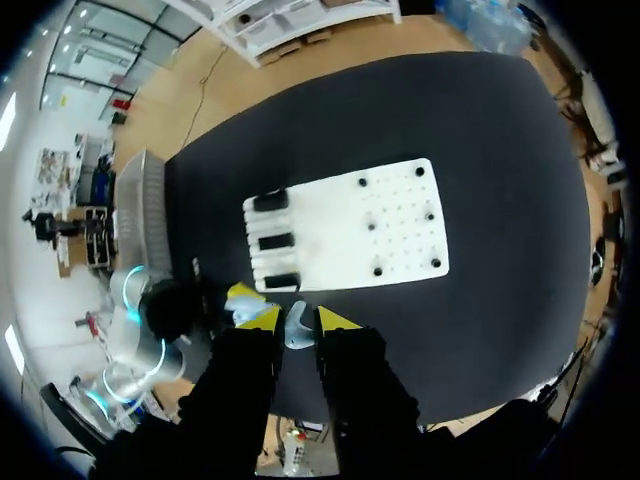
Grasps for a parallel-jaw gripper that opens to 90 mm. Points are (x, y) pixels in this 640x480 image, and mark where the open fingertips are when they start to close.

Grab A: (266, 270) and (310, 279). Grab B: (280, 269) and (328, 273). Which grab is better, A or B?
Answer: A

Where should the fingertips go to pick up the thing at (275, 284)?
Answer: [[285, 266], [289, 291]]

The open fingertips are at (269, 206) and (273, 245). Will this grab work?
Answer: No

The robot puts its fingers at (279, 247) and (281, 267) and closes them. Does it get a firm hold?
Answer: No

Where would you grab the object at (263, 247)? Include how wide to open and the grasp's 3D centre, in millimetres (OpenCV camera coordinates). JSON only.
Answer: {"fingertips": [[280, 227], [284, 254]], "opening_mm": 40, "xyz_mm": [-36, 12, 313]}

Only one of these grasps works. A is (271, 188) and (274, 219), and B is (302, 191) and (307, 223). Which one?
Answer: A

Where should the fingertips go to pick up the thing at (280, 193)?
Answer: [[274, 188], [278, 218]]

